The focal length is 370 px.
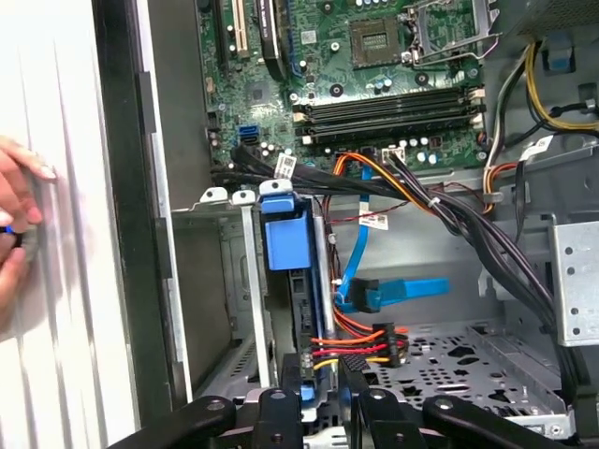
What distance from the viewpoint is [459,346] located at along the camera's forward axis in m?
0.306

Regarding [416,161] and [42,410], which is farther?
[42,410]

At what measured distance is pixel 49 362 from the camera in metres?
0.386

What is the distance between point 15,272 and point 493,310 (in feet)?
1.482

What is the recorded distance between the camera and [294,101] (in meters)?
0.334

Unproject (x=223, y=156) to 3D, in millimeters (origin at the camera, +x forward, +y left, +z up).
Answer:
(340, 68, 66)

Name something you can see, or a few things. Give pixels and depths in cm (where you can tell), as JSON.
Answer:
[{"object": "table", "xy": [65, 326], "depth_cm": 38.3}, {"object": "coloured wire", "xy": [360, 349]}]

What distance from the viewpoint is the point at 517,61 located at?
12.61 inches

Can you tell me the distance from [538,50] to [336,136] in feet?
0.632

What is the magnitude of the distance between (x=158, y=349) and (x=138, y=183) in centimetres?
8.5

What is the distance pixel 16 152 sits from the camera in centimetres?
35.4

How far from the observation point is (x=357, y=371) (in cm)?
14.4

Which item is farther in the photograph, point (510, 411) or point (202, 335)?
point (202, 335)

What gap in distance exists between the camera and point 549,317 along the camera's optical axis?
0.207 m

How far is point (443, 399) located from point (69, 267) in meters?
0.390

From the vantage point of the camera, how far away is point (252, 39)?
1.089 feet

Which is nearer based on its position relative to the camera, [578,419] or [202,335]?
[578,419]

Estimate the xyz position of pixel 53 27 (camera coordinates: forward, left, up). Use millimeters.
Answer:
(377, 250, 206)
